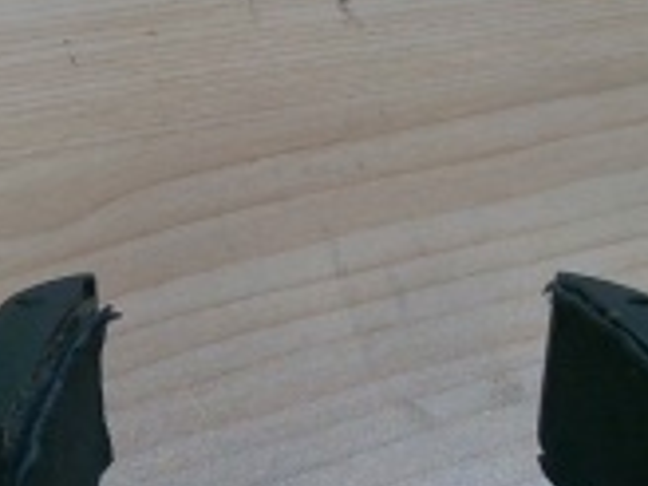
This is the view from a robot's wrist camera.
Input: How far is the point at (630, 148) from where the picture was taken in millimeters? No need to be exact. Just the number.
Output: 188
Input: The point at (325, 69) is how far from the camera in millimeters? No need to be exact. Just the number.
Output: 196
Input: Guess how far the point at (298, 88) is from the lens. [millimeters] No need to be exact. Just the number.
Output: 191
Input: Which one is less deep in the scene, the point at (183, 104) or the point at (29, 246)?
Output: point at (29, 246)
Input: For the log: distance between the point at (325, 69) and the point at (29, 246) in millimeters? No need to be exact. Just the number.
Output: 77
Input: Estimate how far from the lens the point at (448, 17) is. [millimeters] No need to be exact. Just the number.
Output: 208
